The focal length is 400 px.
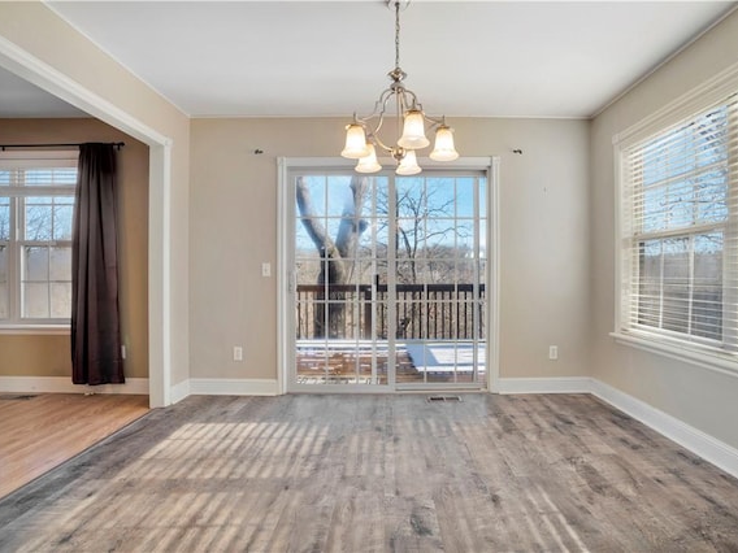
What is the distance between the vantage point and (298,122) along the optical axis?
378 cm

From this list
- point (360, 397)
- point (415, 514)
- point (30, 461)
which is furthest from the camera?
point (360, 397)

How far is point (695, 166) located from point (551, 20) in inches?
53.3

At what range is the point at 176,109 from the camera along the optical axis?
3607mm

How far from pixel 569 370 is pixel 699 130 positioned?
7.33 ft

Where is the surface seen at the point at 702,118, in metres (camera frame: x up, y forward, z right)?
(1.02, 2.47, 2.15)

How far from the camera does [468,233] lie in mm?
3820

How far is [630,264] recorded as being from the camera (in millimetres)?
3222

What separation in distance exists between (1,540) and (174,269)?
2.20 metres

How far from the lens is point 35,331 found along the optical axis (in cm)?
393

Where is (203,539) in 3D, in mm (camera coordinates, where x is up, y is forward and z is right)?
(-1145, 1750, -719)

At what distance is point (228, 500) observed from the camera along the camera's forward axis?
6.71 feet

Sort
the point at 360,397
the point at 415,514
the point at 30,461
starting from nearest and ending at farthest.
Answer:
the point at 415,514, the point at 30,461, the point at 360,397

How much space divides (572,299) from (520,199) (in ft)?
3.53

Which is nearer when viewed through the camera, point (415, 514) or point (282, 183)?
point (415, 514)

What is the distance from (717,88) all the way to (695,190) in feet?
2.00

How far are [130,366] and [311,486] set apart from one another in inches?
102

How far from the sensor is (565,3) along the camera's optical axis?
2142mm

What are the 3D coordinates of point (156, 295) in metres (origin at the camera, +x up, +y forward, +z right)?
(-0.16, 3.43, -1.80)

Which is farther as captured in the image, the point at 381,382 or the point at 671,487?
the point at 381,382

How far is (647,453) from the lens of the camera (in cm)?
245

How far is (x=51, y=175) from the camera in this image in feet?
13.1

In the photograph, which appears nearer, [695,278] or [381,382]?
[695,278]
